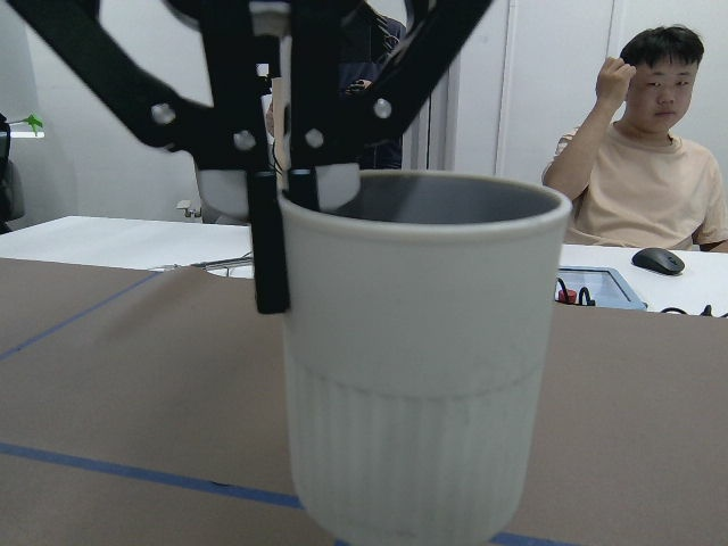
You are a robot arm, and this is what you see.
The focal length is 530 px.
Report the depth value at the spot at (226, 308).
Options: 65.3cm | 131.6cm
65.3cm
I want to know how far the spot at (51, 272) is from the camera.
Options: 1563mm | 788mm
788mm
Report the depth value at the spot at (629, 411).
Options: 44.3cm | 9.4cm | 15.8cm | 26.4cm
44.3cm
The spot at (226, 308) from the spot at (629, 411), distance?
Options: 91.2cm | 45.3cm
45.3cm
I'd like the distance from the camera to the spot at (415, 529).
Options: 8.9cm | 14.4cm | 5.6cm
14.4cm
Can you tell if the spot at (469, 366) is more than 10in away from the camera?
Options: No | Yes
No
